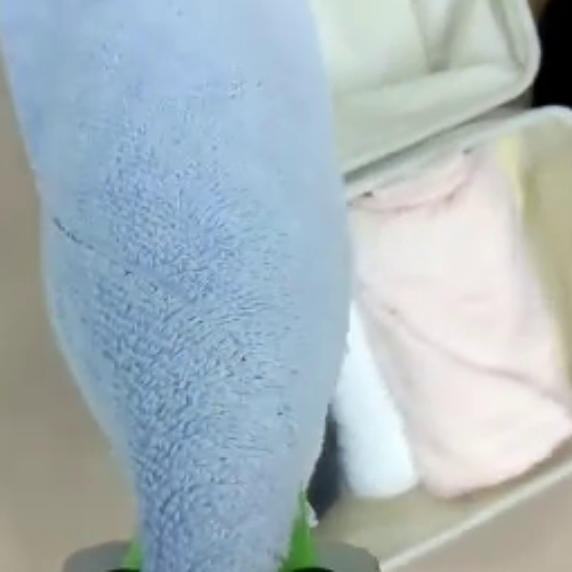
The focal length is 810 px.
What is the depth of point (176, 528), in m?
0.106
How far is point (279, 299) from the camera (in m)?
0.123
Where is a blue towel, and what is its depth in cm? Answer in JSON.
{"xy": [151, 5], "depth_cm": 13.5}
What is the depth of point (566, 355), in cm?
54.6
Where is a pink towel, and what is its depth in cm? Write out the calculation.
Position in the image: (460, 326)
Edges: (375, 352), (544, 298)
Size in the image = √((544 − 375)² + (352 − 298)²) = 177 px
Actual size ≈ 10.5 cm
Depth = focal length × actual size ÷ size in the image = 810 × 10.5 ÷ 177 = 48.1 cm
